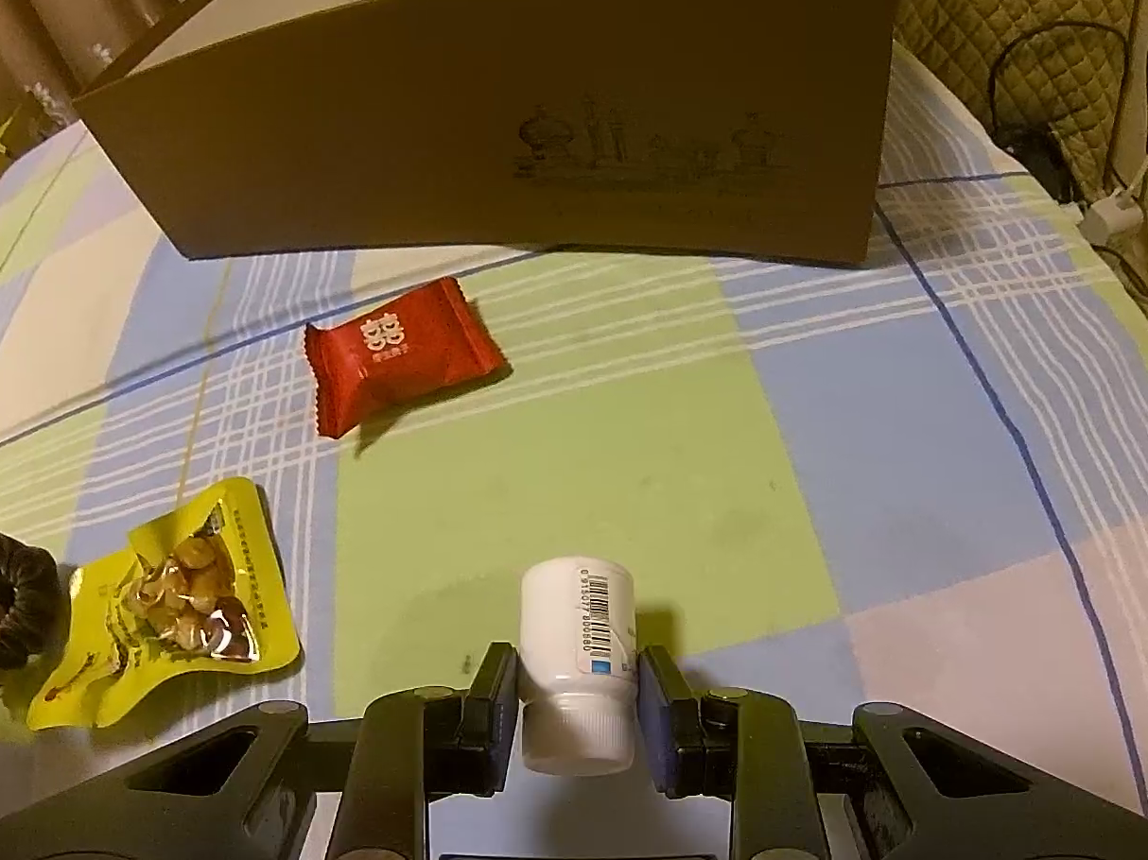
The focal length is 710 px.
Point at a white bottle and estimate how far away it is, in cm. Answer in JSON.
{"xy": [576, 600], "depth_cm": 14.1}
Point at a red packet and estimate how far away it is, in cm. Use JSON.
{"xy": [418, 344], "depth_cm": 24.1}
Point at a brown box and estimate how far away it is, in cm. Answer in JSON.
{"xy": [638, 42], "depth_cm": 18.0}
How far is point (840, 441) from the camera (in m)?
0.209
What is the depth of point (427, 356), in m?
0.240
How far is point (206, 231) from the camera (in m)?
0.306
